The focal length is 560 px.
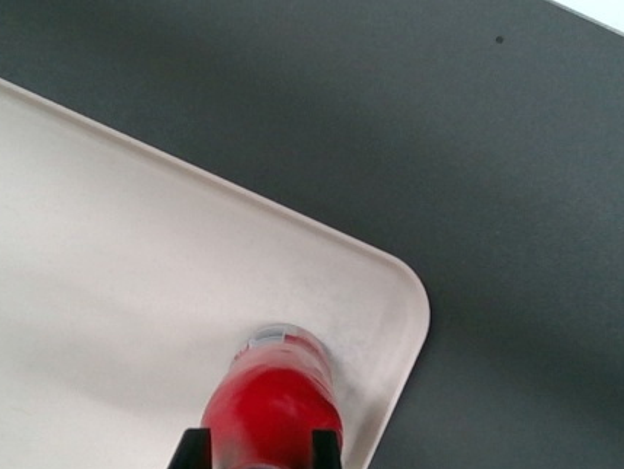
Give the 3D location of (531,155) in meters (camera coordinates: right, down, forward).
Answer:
(0.124, -0.045, 0.325)

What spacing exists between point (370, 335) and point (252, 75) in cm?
16.0

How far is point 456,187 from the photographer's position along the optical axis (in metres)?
0.321

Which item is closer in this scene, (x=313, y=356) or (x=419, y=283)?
(x=313, y=356)

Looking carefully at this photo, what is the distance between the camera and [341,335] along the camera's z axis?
1.010ft

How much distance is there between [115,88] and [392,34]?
15.9 cm

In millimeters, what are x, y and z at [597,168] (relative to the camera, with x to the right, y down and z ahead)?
(162, -37, 327)

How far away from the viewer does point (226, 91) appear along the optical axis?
1.046ft

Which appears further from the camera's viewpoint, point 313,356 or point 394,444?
point 394,444

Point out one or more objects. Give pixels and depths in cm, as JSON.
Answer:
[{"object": "coke bottle", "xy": [262, 459], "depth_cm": 14.2}]

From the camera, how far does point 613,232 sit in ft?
1.062

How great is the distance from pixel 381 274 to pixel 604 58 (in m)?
0.179

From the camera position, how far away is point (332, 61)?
1.063 ft

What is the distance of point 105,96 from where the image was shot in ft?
1.032

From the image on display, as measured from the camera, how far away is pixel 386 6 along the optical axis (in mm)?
329

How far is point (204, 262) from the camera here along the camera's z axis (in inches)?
12.12

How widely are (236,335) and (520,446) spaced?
169 millimetres
